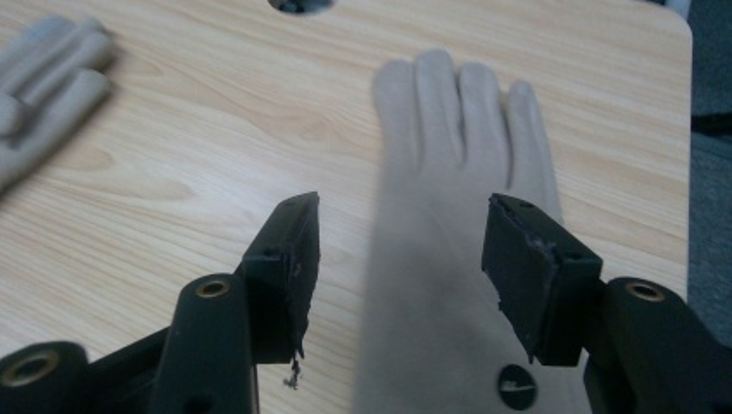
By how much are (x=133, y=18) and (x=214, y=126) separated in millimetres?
117

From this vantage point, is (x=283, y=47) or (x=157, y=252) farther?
(x=283, y=47)

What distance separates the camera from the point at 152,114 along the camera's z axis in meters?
0.207

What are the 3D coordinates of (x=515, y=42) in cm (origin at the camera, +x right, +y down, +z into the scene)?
(9.6, -10.5, 23.8)

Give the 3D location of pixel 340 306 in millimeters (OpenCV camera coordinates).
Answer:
(-10, 42, 158)

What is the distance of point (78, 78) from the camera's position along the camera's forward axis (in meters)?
0.199

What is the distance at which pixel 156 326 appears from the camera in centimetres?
15.4

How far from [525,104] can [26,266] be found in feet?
0.855

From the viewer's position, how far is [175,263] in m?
0.167

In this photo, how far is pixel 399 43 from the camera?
0.236 metres

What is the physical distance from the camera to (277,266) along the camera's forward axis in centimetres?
6.3

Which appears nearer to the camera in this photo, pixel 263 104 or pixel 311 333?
pixel 311 333

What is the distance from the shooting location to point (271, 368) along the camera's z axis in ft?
0.480

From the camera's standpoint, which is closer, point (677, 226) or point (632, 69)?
point (677, 226)

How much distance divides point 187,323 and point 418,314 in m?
0.114

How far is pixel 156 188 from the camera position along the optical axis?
0.185 metres

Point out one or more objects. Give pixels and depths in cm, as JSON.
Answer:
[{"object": "tan glove", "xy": [466, 214], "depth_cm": 17.9}]

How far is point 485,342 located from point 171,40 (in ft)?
0.817
